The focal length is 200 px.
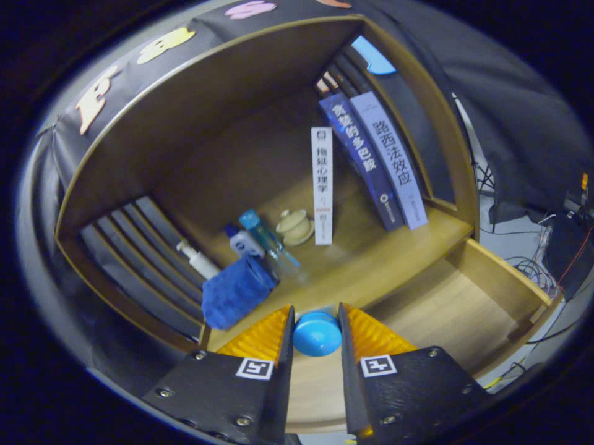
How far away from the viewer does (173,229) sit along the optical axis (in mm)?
466

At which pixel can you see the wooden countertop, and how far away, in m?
(375,260), 0.293 m

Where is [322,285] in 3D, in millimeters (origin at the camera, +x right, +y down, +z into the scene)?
(40, 116, 310)

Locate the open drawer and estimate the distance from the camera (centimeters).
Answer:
[454, 309], 22.6 centimeters

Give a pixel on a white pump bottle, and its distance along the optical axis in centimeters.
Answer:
(197, 260), 43.9 centimeters

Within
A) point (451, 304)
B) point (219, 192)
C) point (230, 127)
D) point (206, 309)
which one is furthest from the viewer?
point (219, 192)

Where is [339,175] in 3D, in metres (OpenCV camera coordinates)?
(0.106, -0.138, 0.497)

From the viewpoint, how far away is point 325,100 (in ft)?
0.73

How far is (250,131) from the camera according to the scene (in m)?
0.43

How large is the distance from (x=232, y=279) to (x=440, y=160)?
2.572 feet

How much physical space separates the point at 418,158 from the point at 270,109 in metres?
0.36

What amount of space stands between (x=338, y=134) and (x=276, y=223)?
333mm

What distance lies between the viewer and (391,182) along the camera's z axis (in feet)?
0.88

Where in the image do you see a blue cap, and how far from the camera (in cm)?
(250, 219), 43.0 cm

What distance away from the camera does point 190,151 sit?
0.42 m

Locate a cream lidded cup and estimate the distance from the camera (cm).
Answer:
(294, 225), 42.8 cm

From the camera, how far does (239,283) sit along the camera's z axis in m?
0.33

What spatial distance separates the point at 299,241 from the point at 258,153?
0.848 feet

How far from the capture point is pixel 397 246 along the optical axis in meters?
0.29

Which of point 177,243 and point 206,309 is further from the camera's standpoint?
point 177,243

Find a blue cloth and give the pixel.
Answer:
(236, 291)

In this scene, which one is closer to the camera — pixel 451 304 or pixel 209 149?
pixel 451 304

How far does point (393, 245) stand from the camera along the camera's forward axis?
296 mm
